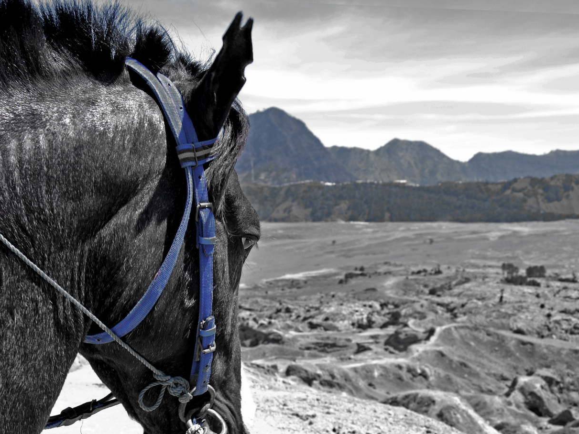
Between the rope knot at (169,385) and the gray rope at (160,376), the distance is 3.4cm.
Between the blue bridle at (203,223) and the blue strap with white edge at (187,160), the distance is 8.9cm.
Between point (96,252) and point (55,352), the distance is 13.6cm.
